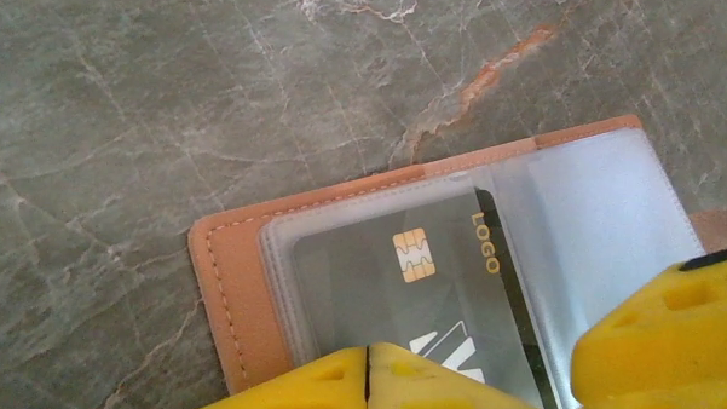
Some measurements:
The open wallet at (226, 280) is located 34 millimetres from the end effector's fingertips.
